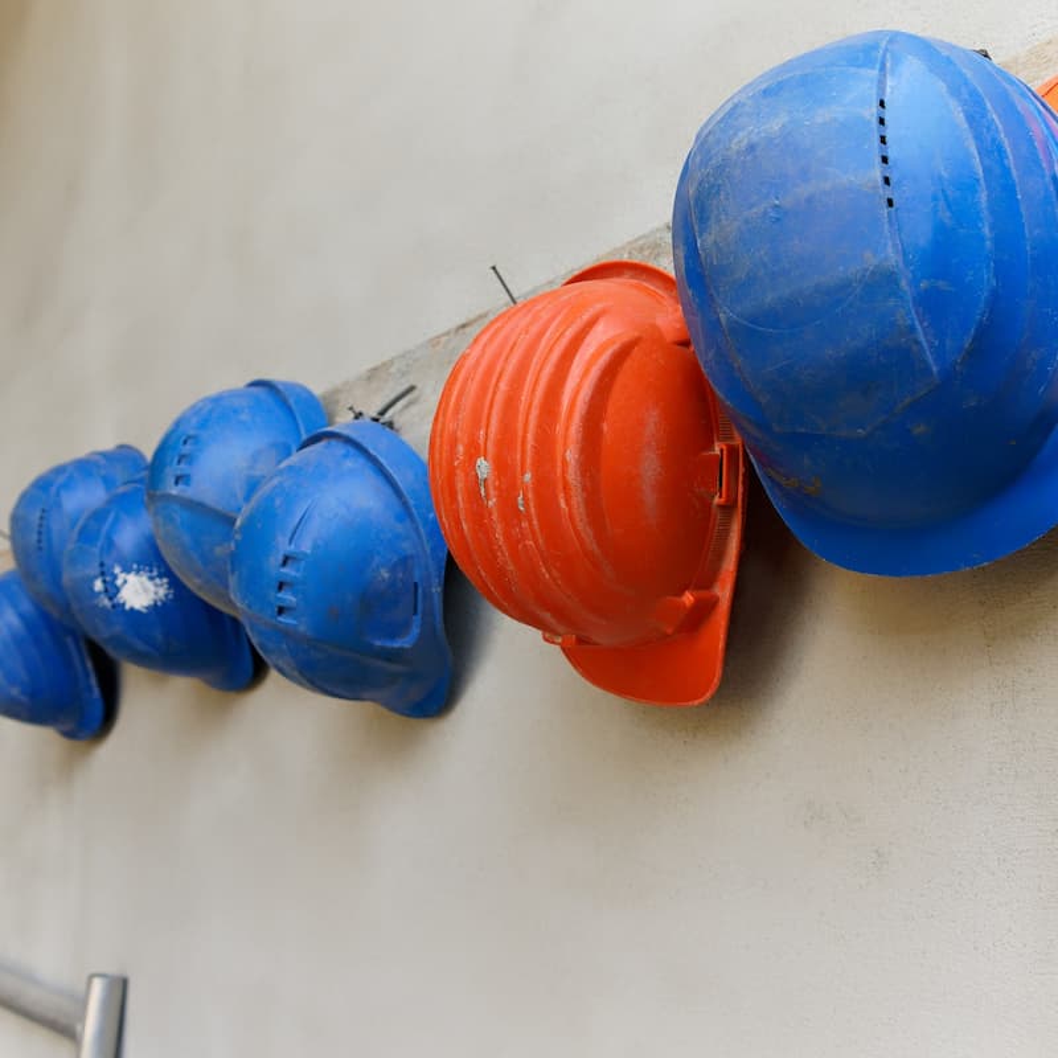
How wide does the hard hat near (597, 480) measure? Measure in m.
0.194 m
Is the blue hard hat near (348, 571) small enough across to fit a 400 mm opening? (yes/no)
yes
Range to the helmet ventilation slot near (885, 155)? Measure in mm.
922 mm
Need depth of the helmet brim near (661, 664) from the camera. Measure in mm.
1172 mm
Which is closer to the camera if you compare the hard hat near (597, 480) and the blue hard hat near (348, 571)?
the hard hat
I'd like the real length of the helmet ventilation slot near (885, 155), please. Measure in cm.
5.7 cm
